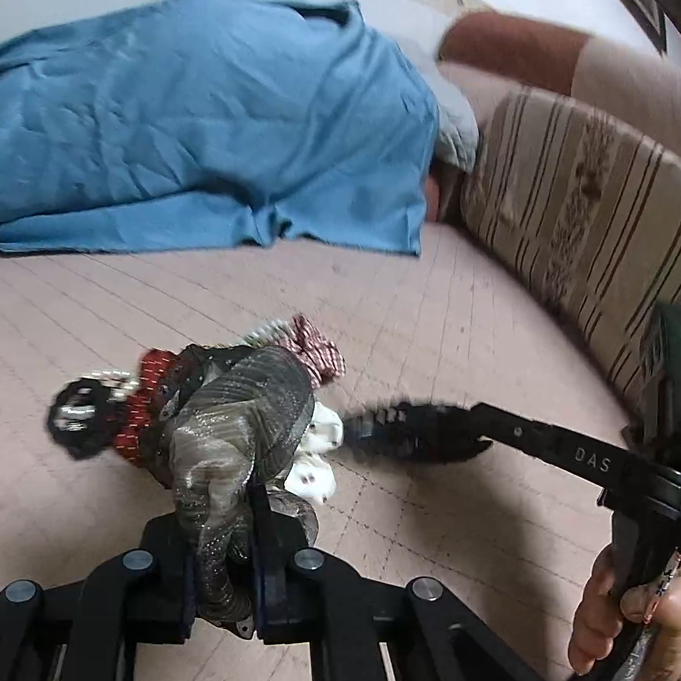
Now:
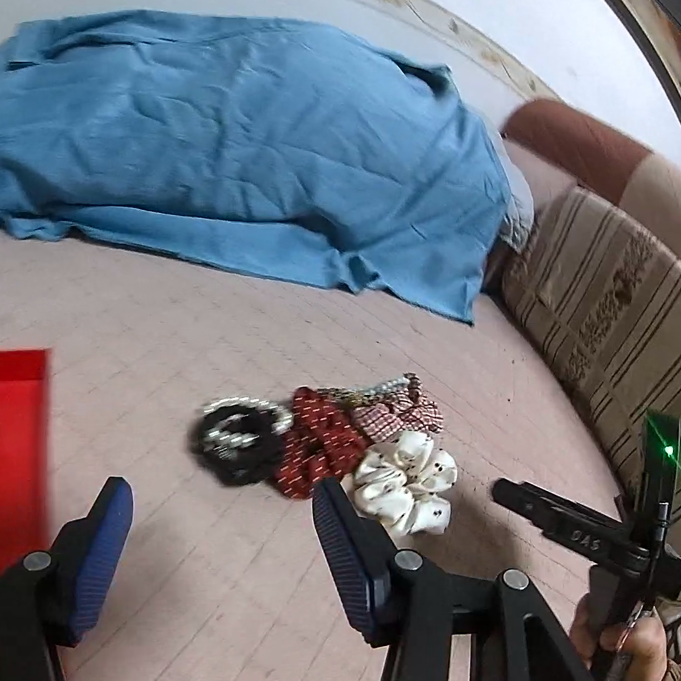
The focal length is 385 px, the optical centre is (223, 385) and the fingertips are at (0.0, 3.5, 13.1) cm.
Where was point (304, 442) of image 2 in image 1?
[143, 406]
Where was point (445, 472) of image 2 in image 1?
[322, 429]
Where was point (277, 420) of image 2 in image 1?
[119, 387]
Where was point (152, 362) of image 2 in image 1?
[31, 354]
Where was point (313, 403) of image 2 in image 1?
[163, 365]
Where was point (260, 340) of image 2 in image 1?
[139, 313]
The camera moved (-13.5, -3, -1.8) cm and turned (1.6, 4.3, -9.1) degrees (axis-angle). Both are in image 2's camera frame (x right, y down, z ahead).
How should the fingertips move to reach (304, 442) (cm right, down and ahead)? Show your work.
Same point in image 1: (143, 406)
Lens distortion: small
Corrected for the turn = (143, 406) rotated by (-1.6, -4.3, 9.1) degrees = (109, 402)
Disparity in x = 109 - 304 = -195 px
Pixels from centre = 109 - 223 = -114 px
Depth = (focal length * move right - pixels from centre * move ahead) / disparity = (385 * (-13.5) - (-114) * (-1.8)) / (-195) = (-5197.5 - 205.2) / (-195) = -5402.7 / (-195) = 27.7 cm
Right of the camera ~ 6.0 cm
Down from the camera ~ 4.2 cm
From the fingertips = (right, down, depth) - fingertips = (6.0, 4.2, 27.7) - (0.0, 3.5, 13.1) = (6.0, 0.7, 14.6) cm
Between the fingers? no
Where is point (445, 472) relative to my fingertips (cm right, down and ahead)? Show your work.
Same point in image 1: (322, 429)
Lens distortion: too large to triangulate
Estimated depth ~ 26.0 cm
Right of the camera ~ 17.4 cm
Down from the camera ~ 6.8 cm
From the fingertips = (right, down, depth) - fingertips = (17.4, 6.8, 26.0) - (0.0, 3.5, 13.1) = (17.4, 3.3, 12.9) cm
Between the fingers? no
